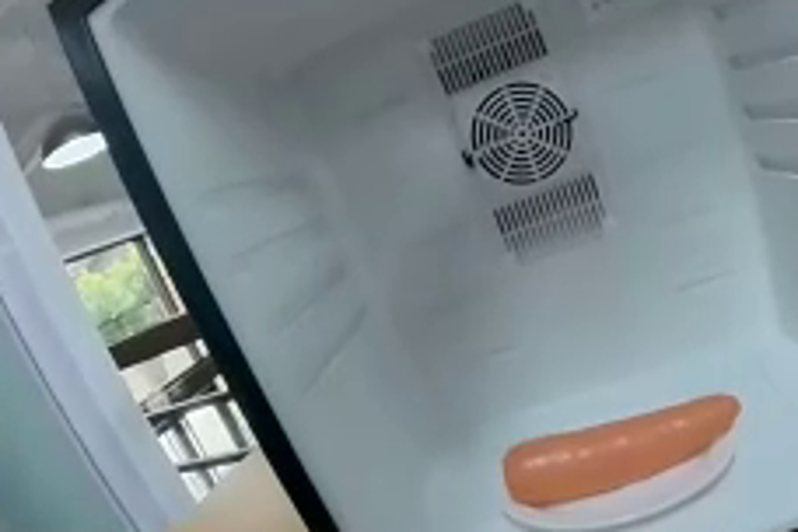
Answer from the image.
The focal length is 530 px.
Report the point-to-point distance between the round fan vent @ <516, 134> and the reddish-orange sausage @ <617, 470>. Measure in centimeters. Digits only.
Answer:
28.6
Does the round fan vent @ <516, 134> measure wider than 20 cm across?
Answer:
Nope.
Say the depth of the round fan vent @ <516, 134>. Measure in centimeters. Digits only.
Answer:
43.2
